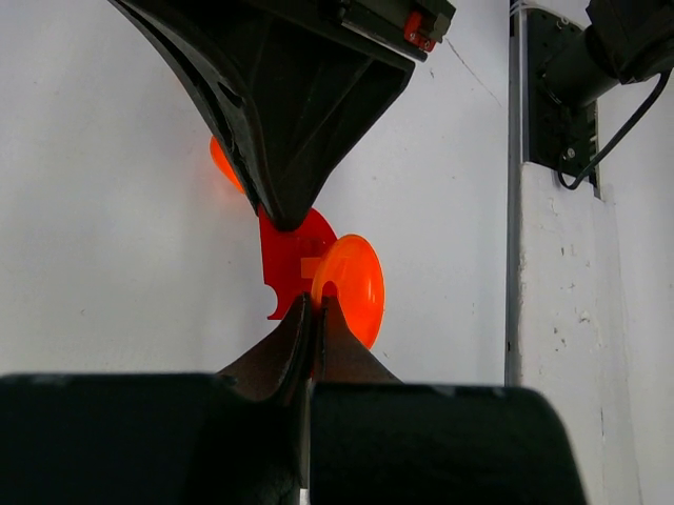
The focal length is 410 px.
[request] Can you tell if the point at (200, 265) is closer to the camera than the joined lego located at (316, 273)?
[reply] No
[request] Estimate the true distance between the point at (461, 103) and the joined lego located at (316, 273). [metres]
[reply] 0.329
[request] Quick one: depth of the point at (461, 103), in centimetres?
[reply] 40.3
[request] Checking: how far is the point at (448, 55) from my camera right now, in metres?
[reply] 0.414
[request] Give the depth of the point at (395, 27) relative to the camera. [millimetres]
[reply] 112
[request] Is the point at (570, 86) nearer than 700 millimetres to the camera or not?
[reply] Yes
